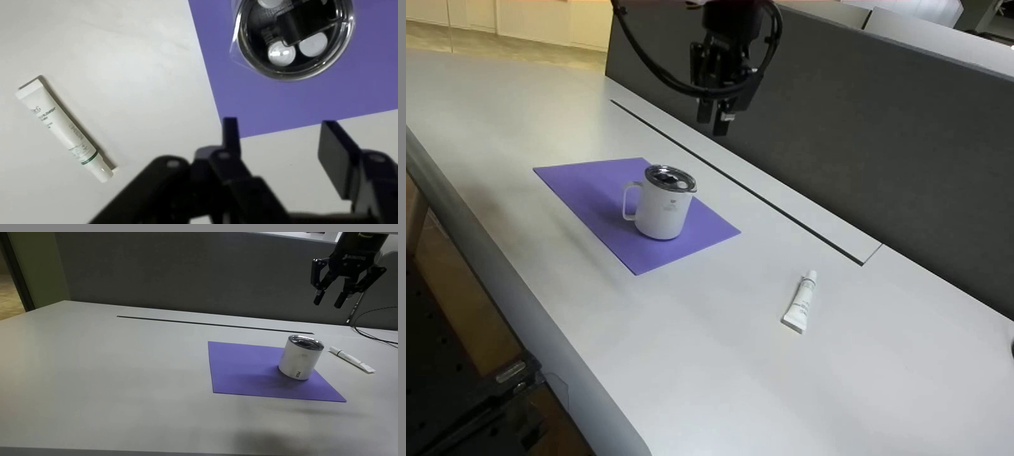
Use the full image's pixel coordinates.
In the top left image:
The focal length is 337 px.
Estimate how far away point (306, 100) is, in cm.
38.1
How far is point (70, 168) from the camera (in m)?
0.42
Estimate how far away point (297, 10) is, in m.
0.24
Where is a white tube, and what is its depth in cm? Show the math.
Pixel: (62, 126)
Endpoints: (25, 85), (111, 176)
Size in the image = √((111 - 25)² + (176 - 85)²) = 125 px
Physical size ≈ 14.2 cm
Distance from the camera = focal length · physical size / size in the image = 337 · 14.2 / 125 = 38.3 cm
